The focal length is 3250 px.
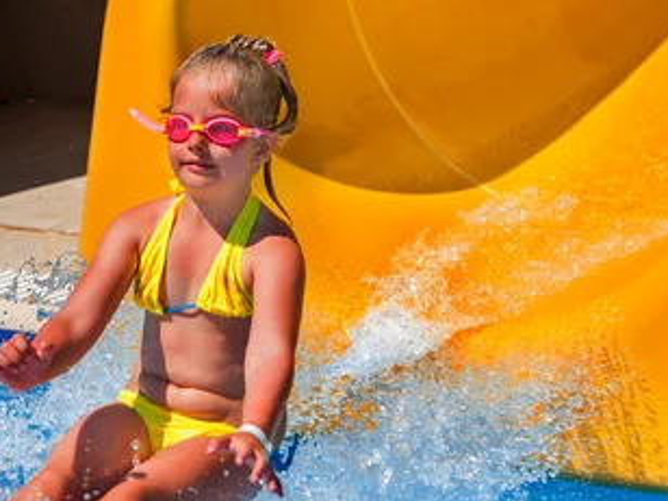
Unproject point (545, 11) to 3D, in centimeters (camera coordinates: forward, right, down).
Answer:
(689, 45, -51)

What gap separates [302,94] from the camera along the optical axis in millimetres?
6565

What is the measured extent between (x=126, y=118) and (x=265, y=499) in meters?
1.25

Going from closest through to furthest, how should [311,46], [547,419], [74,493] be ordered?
[74,493] < [547,419] < [311,46]

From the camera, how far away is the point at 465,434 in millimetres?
5625

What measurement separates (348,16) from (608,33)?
59 centimetres

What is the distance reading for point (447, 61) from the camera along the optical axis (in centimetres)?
687

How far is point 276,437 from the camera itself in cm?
466

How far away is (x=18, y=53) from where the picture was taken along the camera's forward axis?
9.87 metres

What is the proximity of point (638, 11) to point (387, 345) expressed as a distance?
4.47 feet

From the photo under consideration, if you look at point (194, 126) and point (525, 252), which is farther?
point (525, 252)

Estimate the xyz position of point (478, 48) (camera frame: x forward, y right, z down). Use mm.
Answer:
(6878, 305, -426)

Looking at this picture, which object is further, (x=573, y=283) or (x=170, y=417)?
(x=573, y=283)

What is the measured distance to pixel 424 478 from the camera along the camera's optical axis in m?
5.54

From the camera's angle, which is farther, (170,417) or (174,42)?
(174,42)

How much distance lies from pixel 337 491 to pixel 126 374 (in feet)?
2.48

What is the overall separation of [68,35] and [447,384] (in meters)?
4.26

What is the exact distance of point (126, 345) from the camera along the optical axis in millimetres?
6033

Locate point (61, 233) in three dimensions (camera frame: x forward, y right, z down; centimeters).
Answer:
(743, -62, -4)

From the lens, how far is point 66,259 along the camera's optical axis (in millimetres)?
7414

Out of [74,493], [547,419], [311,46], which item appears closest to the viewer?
[74,493]

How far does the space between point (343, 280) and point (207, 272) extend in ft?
4.78

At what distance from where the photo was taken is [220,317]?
4.82 metres
